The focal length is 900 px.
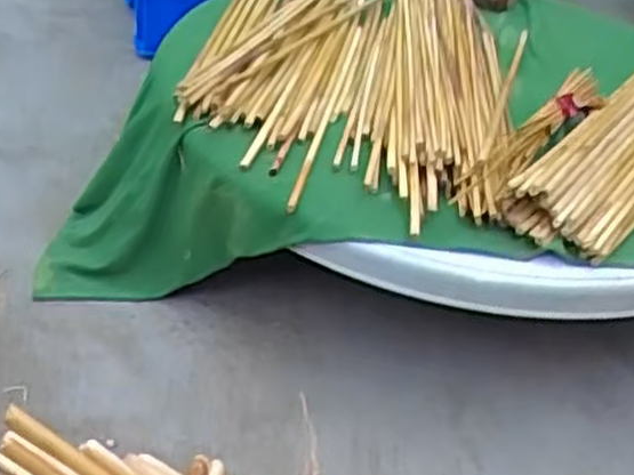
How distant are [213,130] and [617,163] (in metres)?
0.522

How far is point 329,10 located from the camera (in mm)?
1547

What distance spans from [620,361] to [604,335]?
0.046 meters

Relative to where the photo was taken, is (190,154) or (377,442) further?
(190,154)

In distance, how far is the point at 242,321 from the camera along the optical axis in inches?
46.56

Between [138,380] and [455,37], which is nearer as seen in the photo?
[138,380]

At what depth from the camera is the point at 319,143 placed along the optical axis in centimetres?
119.7

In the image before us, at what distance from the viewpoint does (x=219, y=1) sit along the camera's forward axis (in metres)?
1.545

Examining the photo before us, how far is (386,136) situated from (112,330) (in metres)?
0.444

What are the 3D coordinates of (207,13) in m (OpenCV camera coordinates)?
(-0.186, -0.381, 1.515)

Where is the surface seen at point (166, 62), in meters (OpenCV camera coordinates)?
(-0.233, -0.271, 1.372)

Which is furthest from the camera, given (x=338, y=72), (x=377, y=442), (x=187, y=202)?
(x=338, y=72)

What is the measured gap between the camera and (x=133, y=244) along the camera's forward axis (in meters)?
1.196

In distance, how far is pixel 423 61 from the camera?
55.40 inches

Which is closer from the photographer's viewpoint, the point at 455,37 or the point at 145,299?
the point at 145,299

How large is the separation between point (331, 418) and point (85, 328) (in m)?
0.335

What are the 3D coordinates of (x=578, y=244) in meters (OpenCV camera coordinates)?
(0.300, 0.009, 1.076)

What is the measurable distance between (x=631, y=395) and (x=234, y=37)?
0.766 meters

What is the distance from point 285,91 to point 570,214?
17.17 inches

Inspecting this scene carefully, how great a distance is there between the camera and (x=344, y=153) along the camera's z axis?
1.181 metres

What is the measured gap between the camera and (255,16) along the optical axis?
4.859 ft

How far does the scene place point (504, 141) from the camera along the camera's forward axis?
1.157 meters

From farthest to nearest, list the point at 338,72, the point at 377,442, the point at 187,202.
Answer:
the point at 338,72 > the point at 187,202 > the point at 377,442
